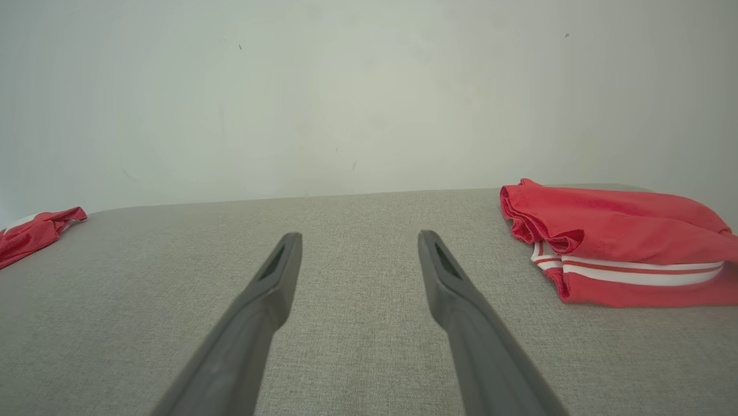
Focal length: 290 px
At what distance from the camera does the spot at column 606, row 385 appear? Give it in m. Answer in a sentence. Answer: I'd say 0.16 m.
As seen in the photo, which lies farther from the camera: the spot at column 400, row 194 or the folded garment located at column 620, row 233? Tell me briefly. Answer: Farther: the spot at column 400, row 194
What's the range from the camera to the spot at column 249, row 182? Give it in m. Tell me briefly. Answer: About 0.67 m from the camera.
